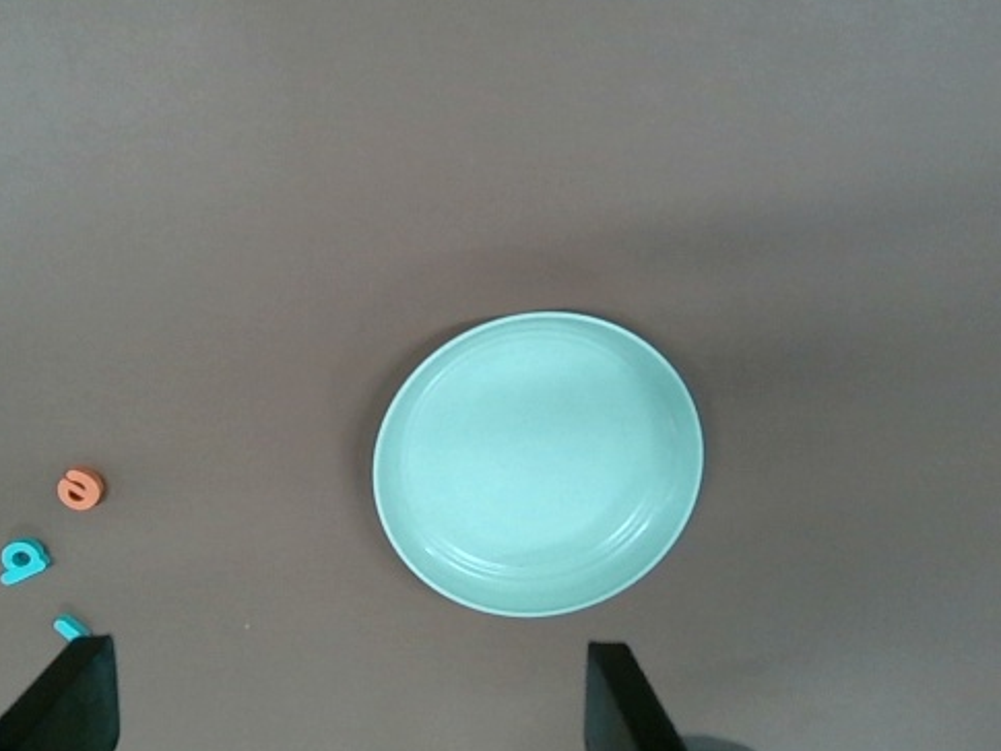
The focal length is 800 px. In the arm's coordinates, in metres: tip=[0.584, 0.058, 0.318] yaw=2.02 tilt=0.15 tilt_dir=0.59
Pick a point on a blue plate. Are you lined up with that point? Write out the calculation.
Blue plate: at (541, 446)
Going straight down, the gripper lands at: (375, 327)
Offset right in the image ≈ 0.101 m
Offset up in the image ≈ -0.076 m
Image right, in the arm's axes = (cos(yaw), sin(yaw)) = (cos(2.02), sin(2.02)) = (-0.434, 0.901)
Image up, in the arm's axes = (-sin(yaw), cos(yaw)) = (-0.901, -0.434)
Move = offset right × image right + offset up × image up = 0.101 × (-0.434, 0.901) + (-0.076) × (-0.901, -0.434) = (0.025, 0.124) m
New position = tip + move = (0.584, 0.058) + (0.025, 0.124) = (0.609, 0.182) m
Distance to move = √(0.025² + 0.124²) = 0.126 m
Lined up (within 0.02 m)? 0.126 ≥ 0.02, so no
